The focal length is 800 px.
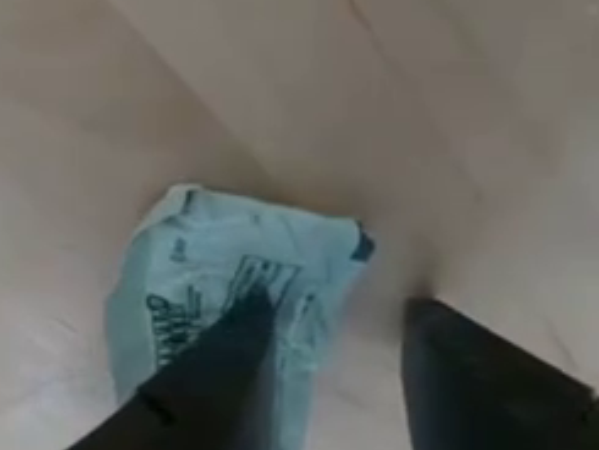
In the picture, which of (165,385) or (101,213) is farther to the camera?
(101,213)

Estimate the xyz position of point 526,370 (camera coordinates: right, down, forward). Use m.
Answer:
(0.023, 0.015, 0.082)

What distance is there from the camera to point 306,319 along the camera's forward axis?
11.0 centimetres

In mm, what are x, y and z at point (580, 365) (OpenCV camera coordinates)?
(38, 19, 109)

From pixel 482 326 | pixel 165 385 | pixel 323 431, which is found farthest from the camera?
pixel 323 431

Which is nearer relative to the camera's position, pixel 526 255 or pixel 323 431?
pixel 526 255

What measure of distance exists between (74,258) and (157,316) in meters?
0.01

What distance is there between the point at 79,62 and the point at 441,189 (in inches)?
1.72

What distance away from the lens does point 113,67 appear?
8.6 cm

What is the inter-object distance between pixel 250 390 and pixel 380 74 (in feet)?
0.12

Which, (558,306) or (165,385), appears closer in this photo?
(165,385)

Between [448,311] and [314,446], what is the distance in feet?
0.12

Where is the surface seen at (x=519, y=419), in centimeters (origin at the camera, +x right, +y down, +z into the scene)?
(1.9, 1.7, 7.1)

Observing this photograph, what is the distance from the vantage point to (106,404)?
121 mm

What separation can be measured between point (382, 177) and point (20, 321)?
0.06 metres

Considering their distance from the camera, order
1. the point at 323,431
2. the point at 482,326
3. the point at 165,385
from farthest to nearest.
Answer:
the point at 323,431
the point at 482,326
the point at 165,385

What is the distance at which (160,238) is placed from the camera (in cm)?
10.4

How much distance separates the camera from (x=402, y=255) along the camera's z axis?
0.10 m

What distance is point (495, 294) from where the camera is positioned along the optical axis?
10.2 centimetres

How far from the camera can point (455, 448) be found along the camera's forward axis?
0.09 meters

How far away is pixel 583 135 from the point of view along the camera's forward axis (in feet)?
0.29

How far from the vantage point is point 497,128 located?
0.09m

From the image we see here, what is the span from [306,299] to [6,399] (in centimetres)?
4.9
